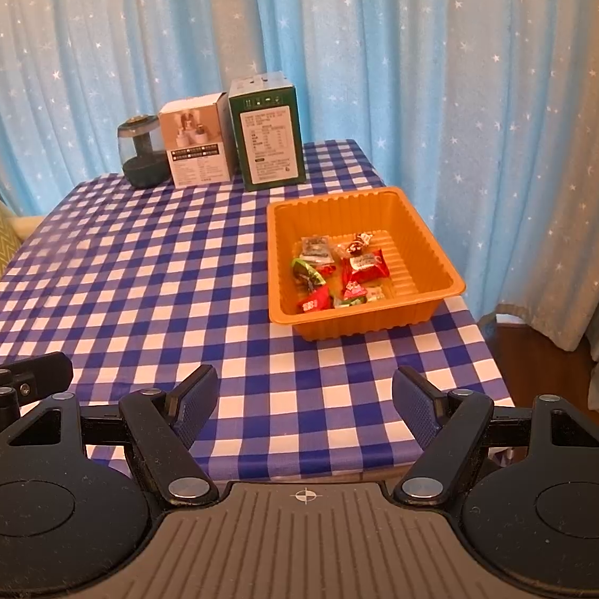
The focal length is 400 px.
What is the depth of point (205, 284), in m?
0.574
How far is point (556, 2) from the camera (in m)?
0.675
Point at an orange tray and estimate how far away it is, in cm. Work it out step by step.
Position in the image: (429, 245)
Edges: (268, 275), (441, 249)
Apparent size = sqrt((441 - 268)^2 + (275 - 249)^2) = 175 px
True size ≈ 21.5 cm
Depth = focal length * true size / apparent size = 400 * 21.5 / 175 = 49.1 cm
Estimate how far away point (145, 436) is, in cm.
7.2
